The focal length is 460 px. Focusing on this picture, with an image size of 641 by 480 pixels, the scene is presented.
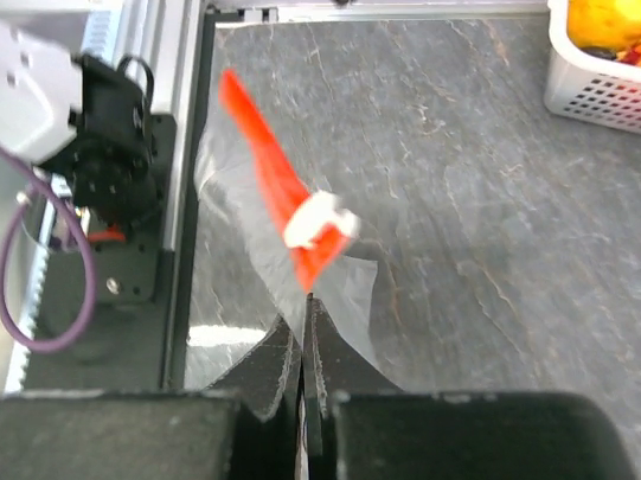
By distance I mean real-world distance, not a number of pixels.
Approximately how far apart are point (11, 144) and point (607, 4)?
506 millimetres

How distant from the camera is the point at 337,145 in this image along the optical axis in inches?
18.54

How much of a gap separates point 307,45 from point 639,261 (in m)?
0.400

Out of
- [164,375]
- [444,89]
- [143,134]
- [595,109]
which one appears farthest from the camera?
[444,89]

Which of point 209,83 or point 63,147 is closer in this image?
point 63,147

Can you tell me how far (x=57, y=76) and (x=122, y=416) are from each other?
12.57 inches

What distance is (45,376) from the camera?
1.241 feet

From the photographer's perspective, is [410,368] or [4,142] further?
[410,368]

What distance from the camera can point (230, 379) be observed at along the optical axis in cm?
8.4

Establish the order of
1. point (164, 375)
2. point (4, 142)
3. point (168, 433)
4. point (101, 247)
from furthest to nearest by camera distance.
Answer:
point (101, 247) → point (164, 375) → point (4, 142) → point (168, 433)

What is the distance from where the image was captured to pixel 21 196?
17.11 inches

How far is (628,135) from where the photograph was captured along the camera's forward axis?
1.572 ft

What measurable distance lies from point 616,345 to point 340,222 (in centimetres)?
39.8

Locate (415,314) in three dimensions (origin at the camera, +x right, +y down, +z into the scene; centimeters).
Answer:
(8.3, 6.5, 40.5)

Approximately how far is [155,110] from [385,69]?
251mm

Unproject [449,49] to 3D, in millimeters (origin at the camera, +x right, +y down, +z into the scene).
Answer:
(144, -213, 522)

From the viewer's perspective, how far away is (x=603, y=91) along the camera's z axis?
0.418 m

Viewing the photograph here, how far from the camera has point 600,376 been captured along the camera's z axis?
0.387m

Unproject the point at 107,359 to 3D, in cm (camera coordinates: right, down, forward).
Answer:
(-18.1, 10.2, 38.5)

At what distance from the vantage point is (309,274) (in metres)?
0.101

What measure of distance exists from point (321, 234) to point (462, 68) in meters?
0.476

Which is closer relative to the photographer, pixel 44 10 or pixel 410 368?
pixel 410 368

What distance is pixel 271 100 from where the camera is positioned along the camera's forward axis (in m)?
0.492
